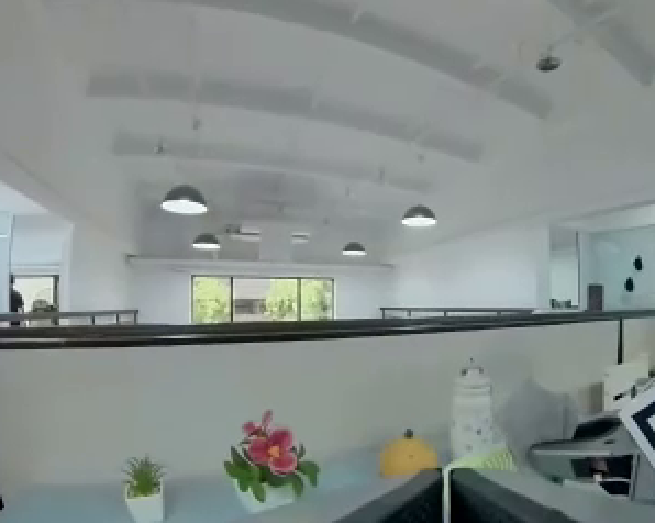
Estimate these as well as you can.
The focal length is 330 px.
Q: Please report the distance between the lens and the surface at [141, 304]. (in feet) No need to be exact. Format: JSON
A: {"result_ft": 19}
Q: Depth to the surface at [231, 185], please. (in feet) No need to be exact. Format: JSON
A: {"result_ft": 20}
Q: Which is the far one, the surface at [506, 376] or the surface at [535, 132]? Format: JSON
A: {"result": "surface at [535, 132]"}
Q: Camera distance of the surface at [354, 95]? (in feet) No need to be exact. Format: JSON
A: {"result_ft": 13}
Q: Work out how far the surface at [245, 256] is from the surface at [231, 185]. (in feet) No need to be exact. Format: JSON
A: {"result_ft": 4}
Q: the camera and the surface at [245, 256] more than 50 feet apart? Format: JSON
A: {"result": false}
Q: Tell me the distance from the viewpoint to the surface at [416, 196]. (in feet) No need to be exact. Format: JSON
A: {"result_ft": 20}
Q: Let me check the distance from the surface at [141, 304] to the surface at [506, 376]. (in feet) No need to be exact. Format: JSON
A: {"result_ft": 21}
